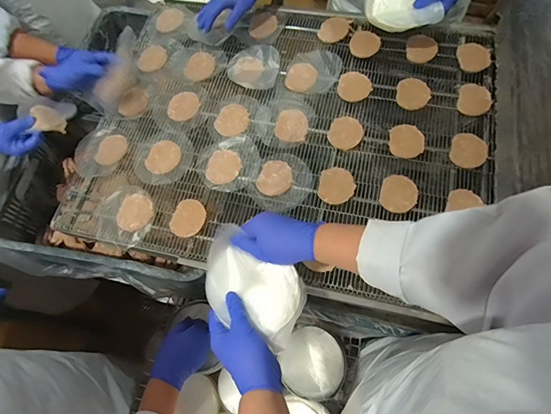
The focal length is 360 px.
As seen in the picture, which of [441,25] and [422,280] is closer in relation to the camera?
[422,280]

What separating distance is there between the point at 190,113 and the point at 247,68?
0.159 metres

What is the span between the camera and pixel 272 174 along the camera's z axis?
0.678m

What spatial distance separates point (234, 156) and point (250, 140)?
0.148 ft

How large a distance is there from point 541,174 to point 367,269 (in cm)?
26.9

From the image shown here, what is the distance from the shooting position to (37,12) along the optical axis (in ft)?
2.812

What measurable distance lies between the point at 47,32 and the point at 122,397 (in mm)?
880

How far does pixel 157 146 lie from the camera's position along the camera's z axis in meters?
0.719

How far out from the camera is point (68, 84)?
0.756 m

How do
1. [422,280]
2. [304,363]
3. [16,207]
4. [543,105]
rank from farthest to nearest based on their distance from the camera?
[16,207], [304,363], [543,105], [422,280]

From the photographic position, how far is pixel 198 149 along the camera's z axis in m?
0.719

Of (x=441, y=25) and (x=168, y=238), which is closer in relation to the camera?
(x=168, y=238)

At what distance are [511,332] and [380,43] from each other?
684mm

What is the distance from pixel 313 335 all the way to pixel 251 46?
63.4 centimetres

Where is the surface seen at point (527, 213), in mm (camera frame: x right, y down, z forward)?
(223, 6, 320)

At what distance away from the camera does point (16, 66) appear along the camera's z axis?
2.449ft

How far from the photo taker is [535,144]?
0.509 metres

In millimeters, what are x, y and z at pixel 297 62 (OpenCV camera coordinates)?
(47, -309, 774)

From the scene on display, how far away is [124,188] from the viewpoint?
0.697 m

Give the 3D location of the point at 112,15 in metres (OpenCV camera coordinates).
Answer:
(-0.470, -0.551, 1.043)

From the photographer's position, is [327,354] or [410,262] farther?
[327,354]

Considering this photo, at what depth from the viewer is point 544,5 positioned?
555mm

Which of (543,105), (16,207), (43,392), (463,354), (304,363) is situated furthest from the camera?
(16,207)
